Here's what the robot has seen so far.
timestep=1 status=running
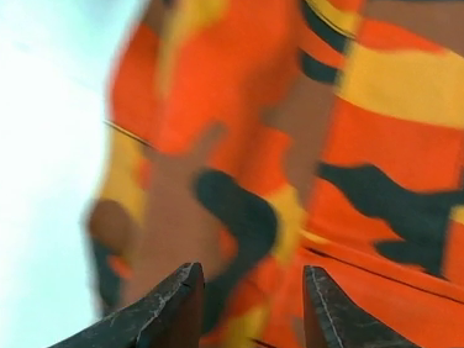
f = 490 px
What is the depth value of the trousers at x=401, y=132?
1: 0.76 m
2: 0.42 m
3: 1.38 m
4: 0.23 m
4
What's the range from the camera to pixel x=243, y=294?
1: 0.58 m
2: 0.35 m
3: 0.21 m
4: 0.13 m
3
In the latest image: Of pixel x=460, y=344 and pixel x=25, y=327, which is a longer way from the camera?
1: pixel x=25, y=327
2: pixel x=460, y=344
1
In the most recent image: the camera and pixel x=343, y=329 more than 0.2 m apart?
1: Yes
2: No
2
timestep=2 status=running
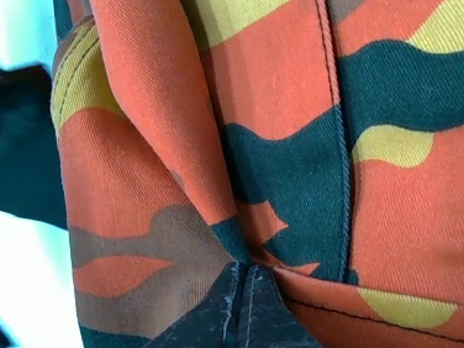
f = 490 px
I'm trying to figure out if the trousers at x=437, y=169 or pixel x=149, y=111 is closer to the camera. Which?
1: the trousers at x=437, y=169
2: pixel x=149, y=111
1
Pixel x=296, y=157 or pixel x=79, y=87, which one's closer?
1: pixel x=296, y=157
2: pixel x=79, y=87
1
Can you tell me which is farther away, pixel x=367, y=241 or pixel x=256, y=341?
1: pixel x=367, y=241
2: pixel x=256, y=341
1
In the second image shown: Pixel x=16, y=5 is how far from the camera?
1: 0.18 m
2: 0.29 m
2
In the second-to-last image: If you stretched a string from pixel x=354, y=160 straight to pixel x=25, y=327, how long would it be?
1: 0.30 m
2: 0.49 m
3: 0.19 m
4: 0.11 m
3
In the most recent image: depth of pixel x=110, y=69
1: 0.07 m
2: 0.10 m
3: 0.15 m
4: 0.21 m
3
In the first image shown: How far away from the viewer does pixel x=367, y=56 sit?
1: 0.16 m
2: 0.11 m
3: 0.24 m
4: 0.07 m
3
